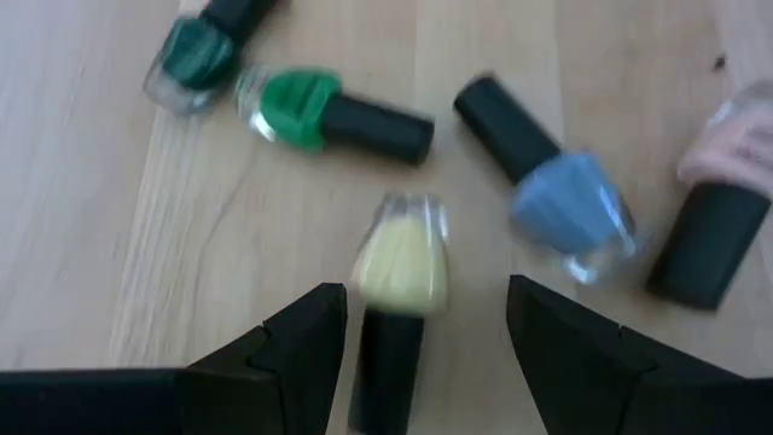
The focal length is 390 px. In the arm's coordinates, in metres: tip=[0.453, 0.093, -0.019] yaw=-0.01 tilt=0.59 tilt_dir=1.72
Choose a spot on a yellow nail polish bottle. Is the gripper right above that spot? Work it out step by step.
Yellow nail polish bottle: at (399, 259)
Going straight down, the gripper lands at: (425, 289)
Offset right in the picture ≈ -0.006 m
Offset up in the picture ≈ 0.005 m
Picture right, in the arm's axes = (cos(yaw), sin(yaw)) = (cos(-0.01), sin(-0.01)) = (1.000, -0.010)
Picture up, in the arm's axes = (-sin(yaw), cos(yaw)) = (0.010, 1.000)
Move = offset right · picture right + offset up · picture up = -0.006 · (1.000, -0.010) + 0.005 · (0.010, 1.000) = (-0.006, 0.005) m
New position = tip + move = (0.453, 0.093) + (-0.006, 0.005) = (0.447, 0.098) m
Distance to move = √((-0.006)² + 0.005²) = 0.008 m
Lined up (within 0.02 m)? 0.008 < 0.02, so yes
